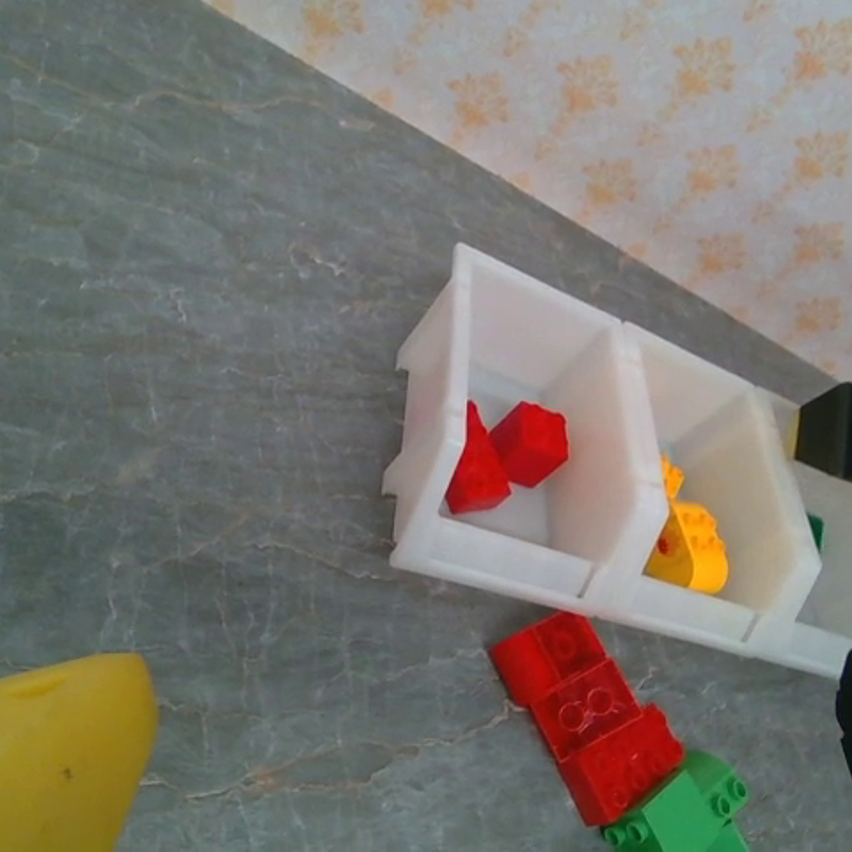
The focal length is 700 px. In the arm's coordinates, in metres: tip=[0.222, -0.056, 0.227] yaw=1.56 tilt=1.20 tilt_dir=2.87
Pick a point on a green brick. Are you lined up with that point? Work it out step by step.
Green brick: at (687, 815)
Where the gripper would land if it went straight down: below the image
Offset right in the image: about 0.227 m
Offset up in the image: about 0.029 m
Image right, in the arm's axes = (cos(yaw), sin(yaw)) = (cos(1.56), sin(1.56)) = (0.011, 1.000)
Image up, in the arm's axes = (-sin(yaw), cos(yaw)) = (-1.000, 0.011)
Move = offset right * image right + offset up * image up = 0.227 * (0.011, 1.000) + 0.029 * (-1.000, 0.011) = (-0.027, 0.227) m
Target = tip + move = (0.222, -0.056) + (-0.027, 0.227) = (0.195, 0.171) m
Distance to move = sqrt((-0.027)^2 + 0.227^2) = 0.229 m
Lined up (within 0.02 m)? 0.229 >= 0.02, so no
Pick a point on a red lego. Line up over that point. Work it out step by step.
Red lego: at (529, 439)
Where the gripper would land if it went straight down: below the image
Offset right in the image: about 0.139 m
Offset up in the image: about 0.214 m
Image right, in the arm's axes = (cos(yaw), sin(yaw)) = (cos(1.56), sin(1.56)) = (0.011, 1.000)
Image up, in the arm's axes = (-sin(yaw), cos(yaw)) = (-1.000, 0.011)
Move = offset right * image right + offset up * image up = 0.139 * (0.011, 1.000) + 0.214 * (-1.000, 0.011) = (-0.212, 0.141) m
Target = tip + move = (0.222, -0.056) + (-0.212, 0.141) = (0.010, 0.085) m
Distance to move = sqrt((-0.212)^2 + 0.141^2) = 0.255 m
Already lined up (within 0.02 m)? 0.255 >= 0.02, so no
